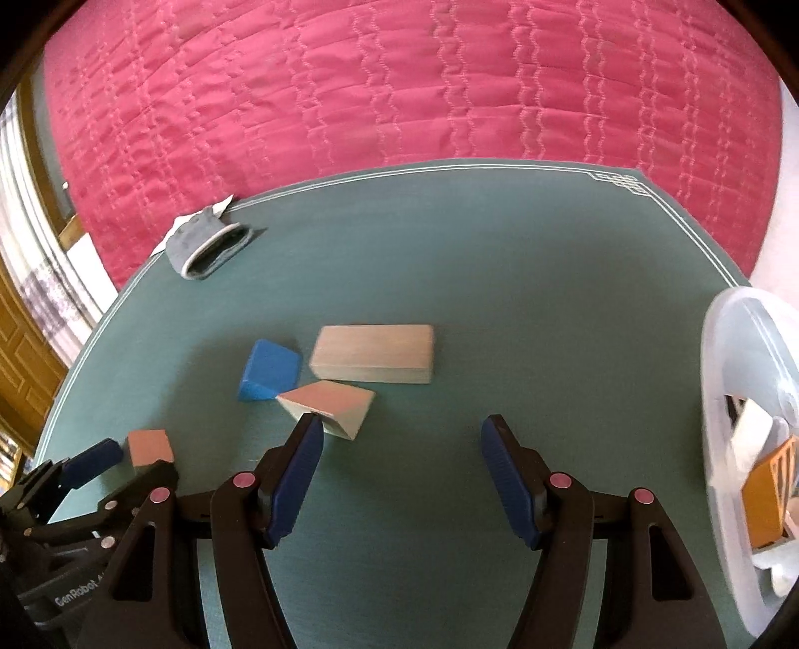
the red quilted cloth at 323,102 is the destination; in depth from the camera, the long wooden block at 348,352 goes farther
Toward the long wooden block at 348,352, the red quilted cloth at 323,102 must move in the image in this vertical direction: down.
